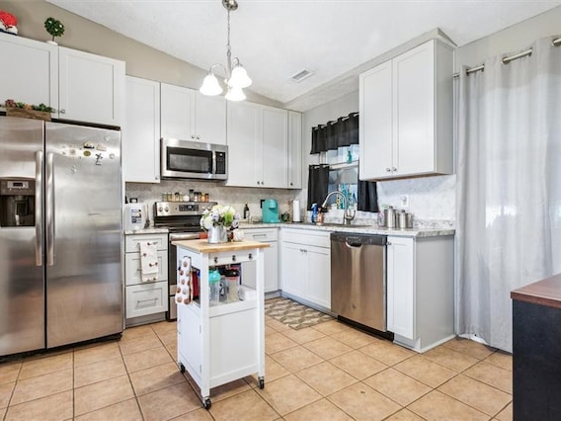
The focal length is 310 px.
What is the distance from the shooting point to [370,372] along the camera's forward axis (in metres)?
2.28

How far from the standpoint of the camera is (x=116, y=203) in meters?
2.79

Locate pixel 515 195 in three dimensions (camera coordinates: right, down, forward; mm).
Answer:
(1863, -122, 2561)

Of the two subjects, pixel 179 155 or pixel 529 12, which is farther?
pixel 179 155

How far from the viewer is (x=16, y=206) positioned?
244cm

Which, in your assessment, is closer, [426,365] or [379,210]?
[426,365]

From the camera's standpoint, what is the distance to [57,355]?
8.32 ft

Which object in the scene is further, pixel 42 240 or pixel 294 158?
pixel 294 158

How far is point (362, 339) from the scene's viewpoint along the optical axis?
2.86m

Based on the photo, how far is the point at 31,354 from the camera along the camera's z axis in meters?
2.51

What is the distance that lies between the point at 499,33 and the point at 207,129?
9.97 feet

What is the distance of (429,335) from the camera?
2695mm

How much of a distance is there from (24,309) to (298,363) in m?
2.20

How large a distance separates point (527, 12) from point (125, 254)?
399 cm

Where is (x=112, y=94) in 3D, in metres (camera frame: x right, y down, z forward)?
(-1.63, -1.12, 2.98)

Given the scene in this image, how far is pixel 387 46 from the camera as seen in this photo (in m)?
3.08

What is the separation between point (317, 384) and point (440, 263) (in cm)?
153

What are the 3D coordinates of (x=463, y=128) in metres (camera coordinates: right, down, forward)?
(1.63, -0.73, 2.86)

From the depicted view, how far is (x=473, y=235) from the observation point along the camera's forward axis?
2.82m

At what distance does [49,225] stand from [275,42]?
274cm

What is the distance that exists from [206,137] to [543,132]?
326 cm

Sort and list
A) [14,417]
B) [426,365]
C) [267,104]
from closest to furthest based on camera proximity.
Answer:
1. [14,417]
2. [426,365]
3. [267,104]

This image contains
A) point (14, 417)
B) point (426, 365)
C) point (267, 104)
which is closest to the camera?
point (14, 417)
